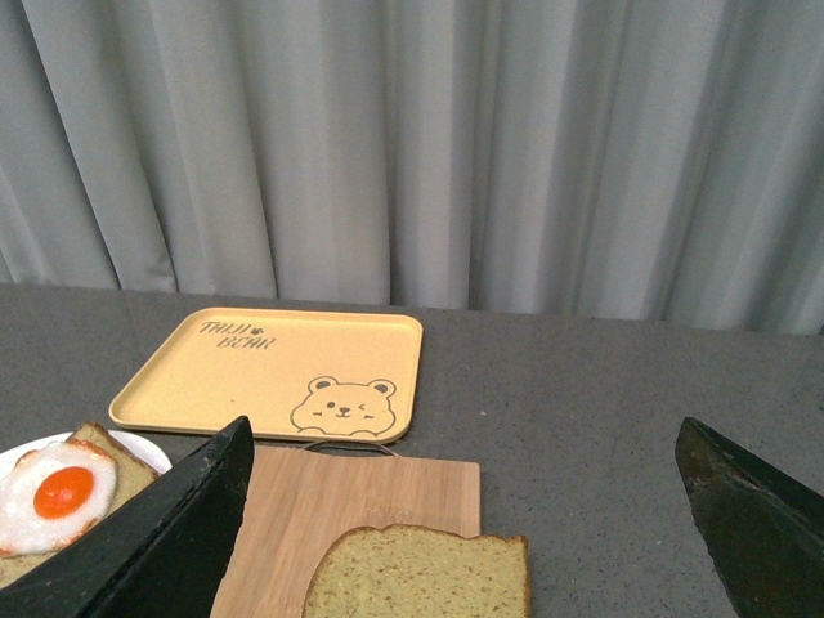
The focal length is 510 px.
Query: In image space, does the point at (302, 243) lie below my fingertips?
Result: no
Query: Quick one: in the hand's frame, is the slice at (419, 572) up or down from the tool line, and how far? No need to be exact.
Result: 10 inches down
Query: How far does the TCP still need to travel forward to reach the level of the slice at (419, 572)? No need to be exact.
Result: 5 inches
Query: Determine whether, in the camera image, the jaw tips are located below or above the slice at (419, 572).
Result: above
